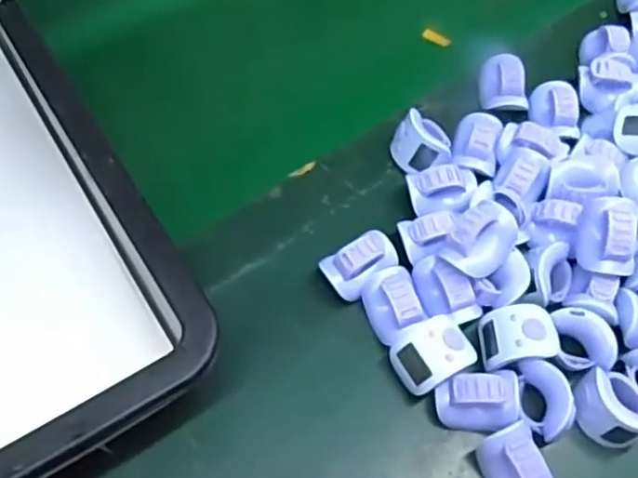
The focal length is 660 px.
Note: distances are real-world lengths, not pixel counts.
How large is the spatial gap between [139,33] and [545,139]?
479 millimetres

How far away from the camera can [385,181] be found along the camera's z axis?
423 millimetres

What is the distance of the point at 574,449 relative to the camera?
14.05 inches

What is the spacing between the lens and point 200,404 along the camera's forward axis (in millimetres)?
359

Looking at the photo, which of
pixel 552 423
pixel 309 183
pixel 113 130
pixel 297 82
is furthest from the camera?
pixel 297 82

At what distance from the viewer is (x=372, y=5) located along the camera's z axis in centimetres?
80.2

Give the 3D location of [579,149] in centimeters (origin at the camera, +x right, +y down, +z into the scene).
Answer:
(16.0, -5.5, 40.7)

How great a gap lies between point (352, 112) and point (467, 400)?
55.9 centimetres

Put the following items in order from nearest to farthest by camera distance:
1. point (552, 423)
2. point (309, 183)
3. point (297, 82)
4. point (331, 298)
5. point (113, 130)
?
point (552, 423), point (331, 298), point (309, 183), point (113, 130), point (297, 82)

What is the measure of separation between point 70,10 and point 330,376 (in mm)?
492

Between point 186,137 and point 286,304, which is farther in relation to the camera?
point 186,137

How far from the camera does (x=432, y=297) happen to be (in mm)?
374

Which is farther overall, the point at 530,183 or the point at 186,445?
the point at 530,183

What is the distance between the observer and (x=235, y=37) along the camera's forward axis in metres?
0.765

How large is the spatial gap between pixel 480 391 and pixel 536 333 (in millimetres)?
45

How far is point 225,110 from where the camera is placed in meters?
0.788

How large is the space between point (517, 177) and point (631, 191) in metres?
0.068

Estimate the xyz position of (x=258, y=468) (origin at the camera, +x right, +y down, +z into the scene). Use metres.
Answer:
(-0.032, 0.119, 0.344)

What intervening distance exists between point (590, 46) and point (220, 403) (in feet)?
1.135

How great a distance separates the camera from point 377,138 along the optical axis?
435mm

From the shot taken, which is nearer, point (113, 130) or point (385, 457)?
point (385, 457)

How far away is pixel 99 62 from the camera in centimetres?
69.8

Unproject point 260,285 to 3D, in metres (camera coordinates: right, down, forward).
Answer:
(-0.034, 0.027, 0.387)
